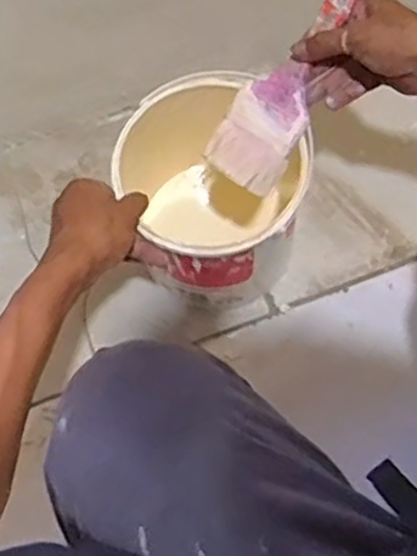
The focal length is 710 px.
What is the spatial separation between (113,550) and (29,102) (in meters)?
0.54

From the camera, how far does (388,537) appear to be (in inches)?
18.07

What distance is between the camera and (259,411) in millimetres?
442

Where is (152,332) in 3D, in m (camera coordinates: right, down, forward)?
(-0.059, 0.056, 0.767)

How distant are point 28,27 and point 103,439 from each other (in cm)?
47.8

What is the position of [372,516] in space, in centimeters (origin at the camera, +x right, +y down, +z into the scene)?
(10.3, 14.8, 47.3)

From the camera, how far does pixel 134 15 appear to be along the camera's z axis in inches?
28.90

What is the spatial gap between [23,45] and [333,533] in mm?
550

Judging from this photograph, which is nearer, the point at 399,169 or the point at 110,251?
the point at 110,251

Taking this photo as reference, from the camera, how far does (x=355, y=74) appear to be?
579 mm

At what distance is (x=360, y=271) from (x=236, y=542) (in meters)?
0.44

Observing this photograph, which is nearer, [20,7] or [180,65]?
[20,7]

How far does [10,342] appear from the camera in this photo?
17.89 inches

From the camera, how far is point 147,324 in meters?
0.77

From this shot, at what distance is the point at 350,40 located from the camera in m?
0.54

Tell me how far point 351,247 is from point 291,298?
88 millimetres

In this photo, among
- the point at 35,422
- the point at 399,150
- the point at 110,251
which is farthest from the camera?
the point at 399,150

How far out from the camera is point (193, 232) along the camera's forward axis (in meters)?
0.77

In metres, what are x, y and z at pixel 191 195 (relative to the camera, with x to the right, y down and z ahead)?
(-0.019, -0.090, 0.774)

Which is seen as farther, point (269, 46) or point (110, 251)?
point (269, 46)

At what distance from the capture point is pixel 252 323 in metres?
0.78

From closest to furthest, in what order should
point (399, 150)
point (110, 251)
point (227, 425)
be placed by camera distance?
point (227, 425) → point (110, 251) → point (399, 150)

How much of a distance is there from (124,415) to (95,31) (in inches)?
19.14
